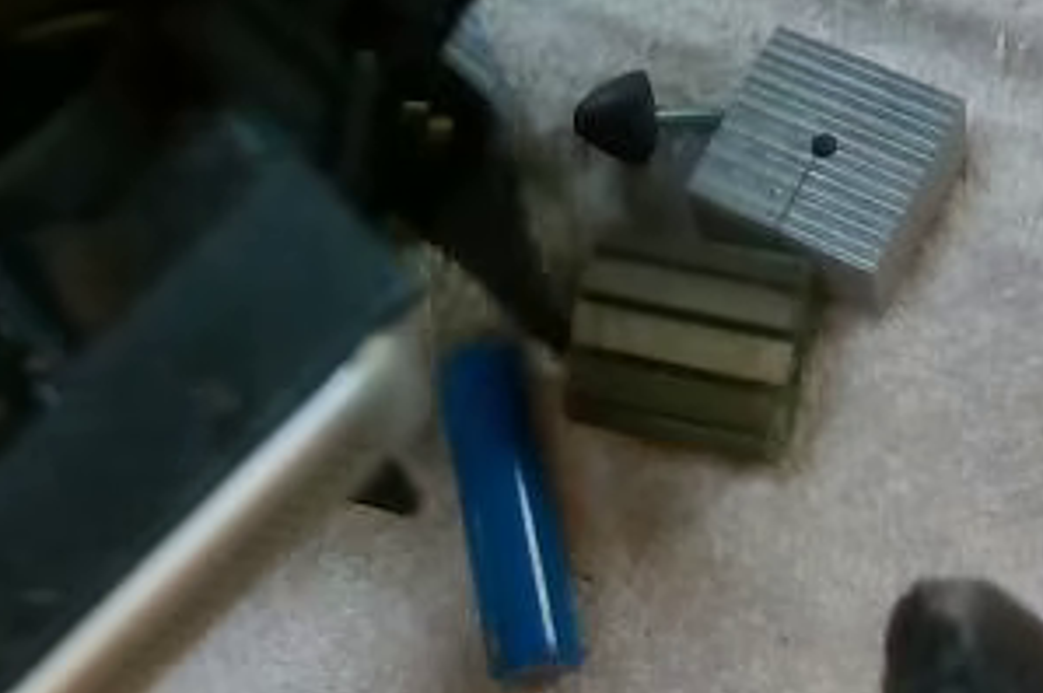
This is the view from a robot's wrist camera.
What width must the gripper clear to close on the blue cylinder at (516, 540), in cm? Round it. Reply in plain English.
In reality, the blue cylinder at (516, 540) is 2 centimeters wide.
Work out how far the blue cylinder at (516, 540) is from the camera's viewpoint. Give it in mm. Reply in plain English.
The blue cylinder at (516, 540) appears at a camera distance of 406 millimeters.
